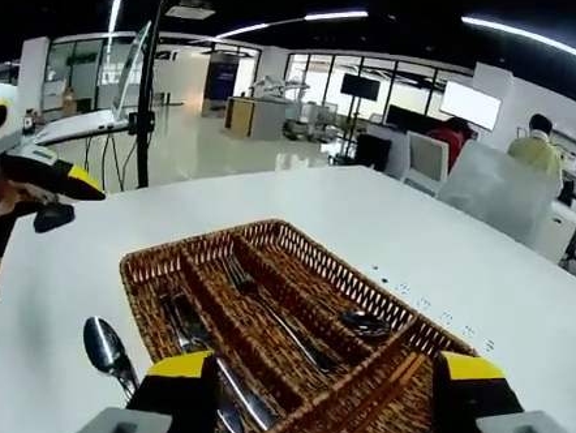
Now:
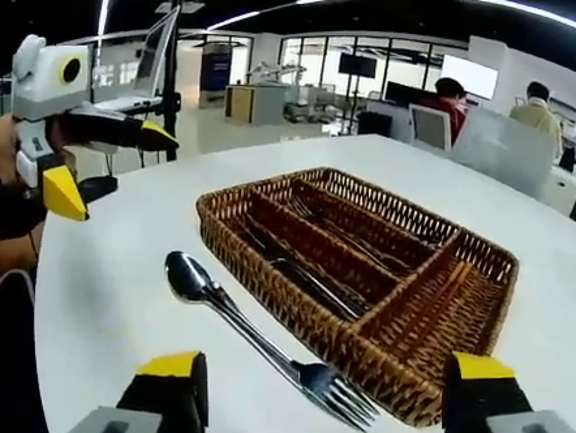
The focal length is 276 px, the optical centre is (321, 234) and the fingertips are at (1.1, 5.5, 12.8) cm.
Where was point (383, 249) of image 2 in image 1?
[317, 334]
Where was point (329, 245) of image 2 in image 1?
[240, 338]
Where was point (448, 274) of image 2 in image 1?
[392, 370]
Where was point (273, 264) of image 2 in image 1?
[185, 344]
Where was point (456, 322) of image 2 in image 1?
out of view
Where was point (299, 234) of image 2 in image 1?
[217, 312]
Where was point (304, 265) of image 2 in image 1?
[218, 349]
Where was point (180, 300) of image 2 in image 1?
[95, 368]
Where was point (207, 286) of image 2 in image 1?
[118, 359]
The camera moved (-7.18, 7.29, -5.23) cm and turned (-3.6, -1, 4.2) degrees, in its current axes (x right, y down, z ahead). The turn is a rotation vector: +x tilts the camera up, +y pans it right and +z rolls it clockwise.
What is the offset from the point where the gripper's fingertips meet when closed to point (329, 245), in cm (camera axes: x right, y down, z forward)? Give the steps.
In image 1: (240, 338)
Lens distortion: too large to triangulate
Depth ~ 29.6 cm
Right of the camera = (x - centre x) * depth / focal length = (329 - 321) * 29.6 / 276 = 0.9 cm
Down from the camera = (y - centre y) * depth / focal length = (245 - 234) * 29.6 / 276 = 1.2 cm
From the fingertips = (right, down, depth) - fingertips = (0.9, 1.2, 29.6) - (1.1, 5.5, 12.8) = (-0.2, -4.3, 16.8) cm
Between the fingers? no
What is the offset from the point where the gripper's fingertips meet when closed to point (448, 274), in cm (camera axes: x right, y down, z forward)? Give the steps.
In image 1: (392, 370)
Lens distortion: too large to triangulate
Depth ~ 32.6 cm
Right of the camera ~ 16.4 cm
Down from the camera ~ 5.2 cm
From the fingertips = (right, down, depth) - fingertips = (16.4, 5.2, 32.6) - (1.1, 5.5, 12.8) = (15.3, -0.3, 19.8) cm
Between the fingers? no
